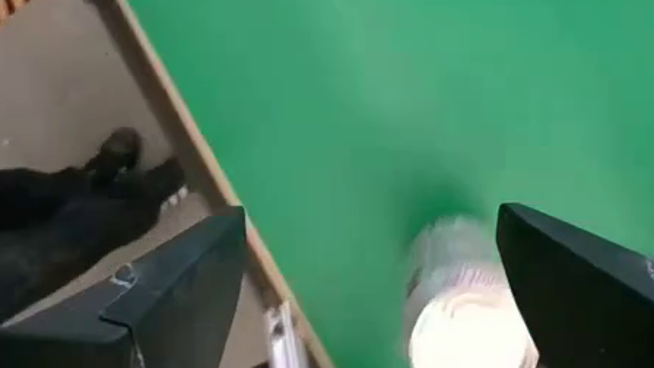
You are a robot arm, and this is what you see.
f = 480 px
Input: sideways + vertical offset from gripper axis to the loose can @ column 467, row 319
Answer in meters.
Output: 0.048 m to the right / 0.092 m down.
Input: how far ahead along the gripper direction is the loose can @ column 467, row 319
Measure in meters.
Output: 0.080 m.
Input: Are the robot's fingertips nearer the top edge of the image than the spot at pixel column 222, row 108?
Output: No.
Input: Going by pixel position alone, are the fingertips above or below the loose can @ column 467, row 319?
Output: Above.
